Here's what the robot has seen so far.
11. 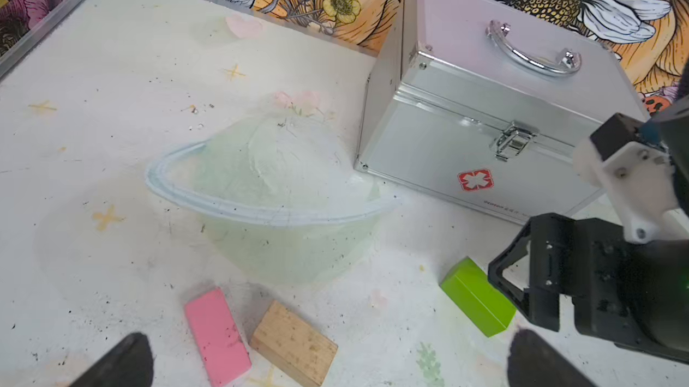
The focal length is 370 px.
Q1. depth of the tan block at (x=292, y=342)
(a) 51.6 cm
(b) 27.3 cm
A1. (b) 27.3 cm

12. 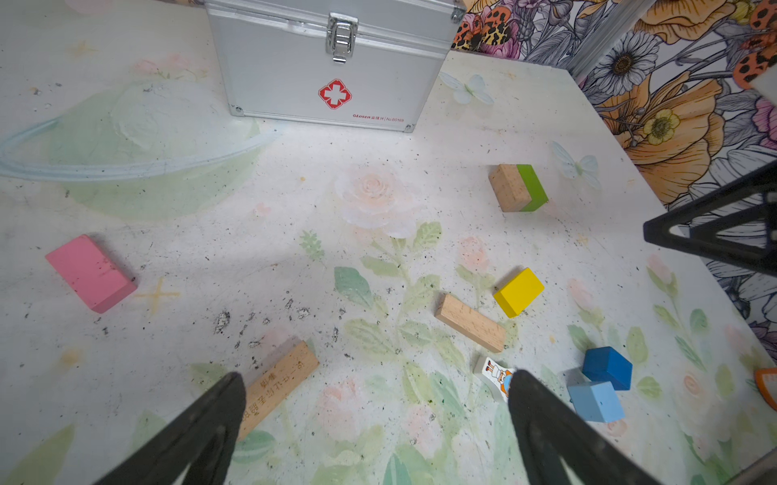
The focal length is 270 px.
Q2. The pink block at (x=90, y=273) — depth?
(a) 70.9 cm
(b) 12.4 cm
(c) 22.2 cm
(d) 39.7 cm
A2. (c) 22.2 cm

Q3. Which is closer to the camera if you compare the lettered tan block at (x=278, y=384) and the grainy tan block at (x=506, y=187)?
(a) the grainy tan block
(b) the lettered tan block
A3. (b) the lettered tan block

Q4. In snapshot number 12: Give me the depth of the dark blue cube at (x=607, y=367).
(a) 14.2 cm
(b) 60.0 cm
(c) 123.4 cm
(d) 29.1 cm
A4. (d) 29.1 cm

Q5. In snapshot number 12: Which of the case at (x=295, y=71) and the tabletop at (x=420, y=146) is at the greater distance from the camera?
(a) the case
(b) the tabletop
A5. (b) the tabletop

